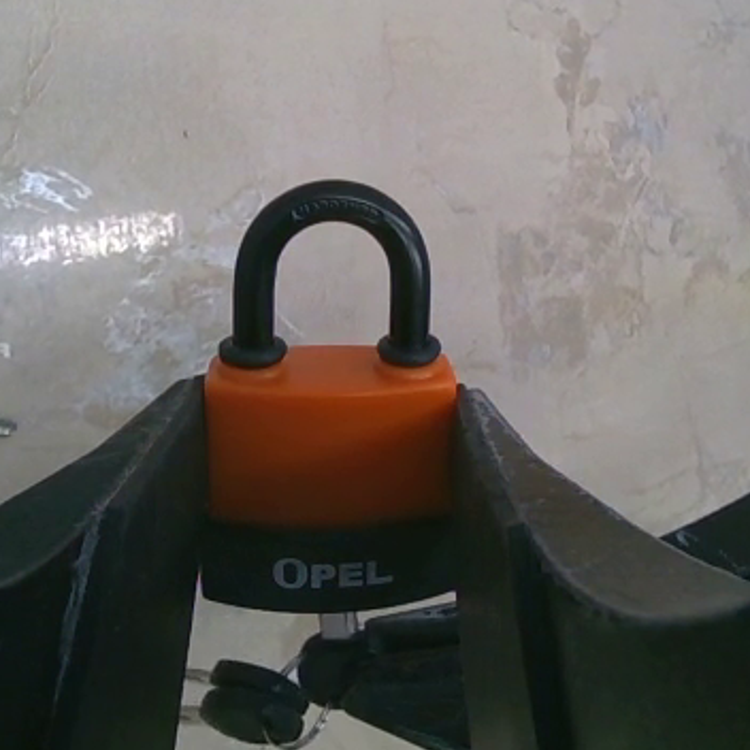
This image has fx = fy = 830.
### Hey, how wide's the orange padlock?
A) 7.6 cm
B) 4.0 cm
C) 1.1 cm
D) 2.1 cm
B

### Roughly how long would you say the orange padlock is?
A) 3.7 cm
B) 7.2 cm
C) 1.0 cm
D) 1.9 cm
B

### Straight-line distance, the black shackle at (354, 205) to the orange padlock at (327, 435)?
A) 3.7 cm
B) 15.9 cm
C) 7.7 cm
A

